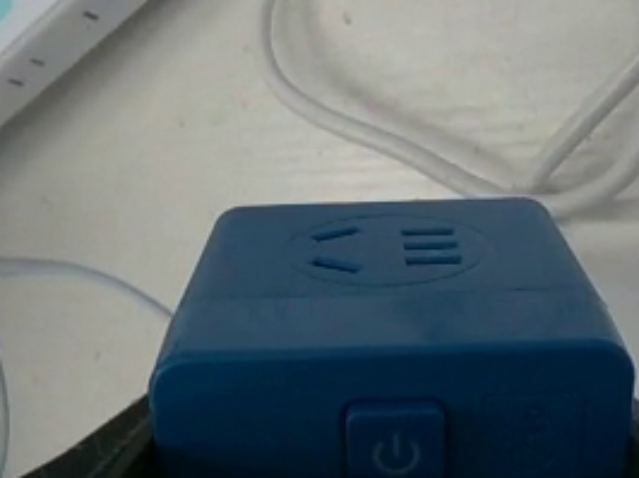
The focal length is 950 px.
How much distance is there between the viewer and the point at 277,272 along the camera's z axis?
133 mm

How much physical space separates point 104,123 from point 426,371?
0.297m

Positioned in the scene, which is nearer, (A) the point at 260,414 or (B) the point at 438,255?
(A) the point at 260,414

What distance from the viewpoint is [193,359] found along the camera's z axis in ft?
0.364

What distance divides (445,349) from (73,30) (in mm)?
269

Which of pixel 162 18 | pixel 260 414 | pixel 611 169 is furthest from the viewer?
pixel 162 18

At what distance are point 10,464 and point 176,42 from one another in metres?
0.206

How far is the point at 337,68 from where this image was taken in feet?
1.026

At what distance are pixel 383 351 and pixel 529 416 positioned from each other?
1.9 cm

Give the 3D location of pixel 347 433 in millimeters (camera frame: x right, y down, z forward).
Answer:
(3, 23, 109)

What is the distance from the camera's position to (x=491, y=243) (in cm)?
13.8

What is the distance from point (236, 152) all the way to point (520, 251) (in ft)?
0.710

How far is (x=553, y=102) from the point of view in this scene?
0.266 meters

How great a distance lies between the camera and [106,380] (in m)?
0.388

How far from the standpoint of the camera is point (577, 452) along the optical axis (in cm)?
11.0

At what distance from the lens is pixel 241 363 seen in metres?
0.110

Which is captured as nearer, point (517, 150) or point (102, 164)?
point (517, 150)

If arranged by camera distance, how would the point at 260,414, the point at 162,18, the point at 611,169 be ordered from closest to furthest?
the point at 260,414 → the point at 611,169 → the point at 162,18

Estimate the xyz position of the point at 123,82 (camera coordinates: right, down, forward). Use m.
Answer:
(-0.074, -0.059, 0.375)

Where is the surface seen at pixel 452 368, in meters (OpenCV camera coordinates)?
(0.016, 0.015, 0.108)

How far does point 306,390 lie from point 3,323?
347 mm

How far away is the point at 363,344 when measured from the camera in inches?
4.31

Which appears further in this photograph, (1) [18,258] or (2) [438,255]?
(1) [18,258]
